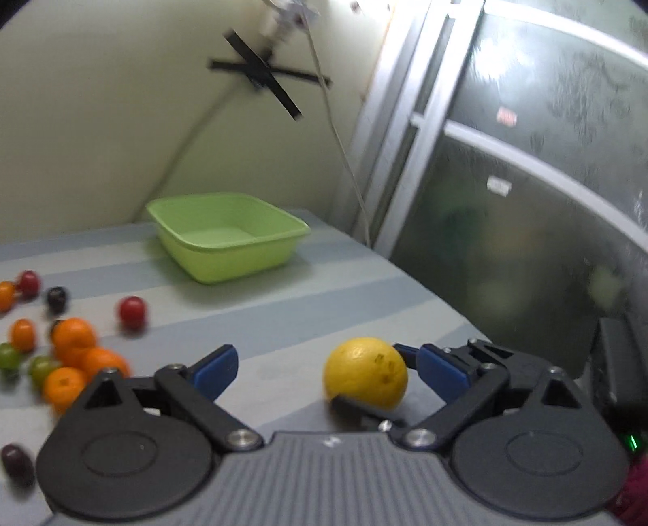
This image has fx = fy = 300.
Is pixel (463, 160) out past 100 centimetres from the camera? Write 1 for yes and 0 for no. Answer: 0
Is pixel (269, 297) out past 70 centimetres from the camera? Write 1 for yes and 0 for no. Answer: 0
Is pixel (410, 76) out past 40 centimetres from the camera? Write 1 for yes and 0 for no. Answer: 1
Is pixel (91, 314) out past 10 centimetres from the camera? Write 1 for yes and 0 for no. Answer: 1
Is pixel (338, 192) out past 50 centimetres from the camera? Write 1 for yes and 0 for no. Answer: 1
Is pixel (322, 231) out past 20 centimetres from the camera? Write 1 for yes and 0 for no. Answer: 1
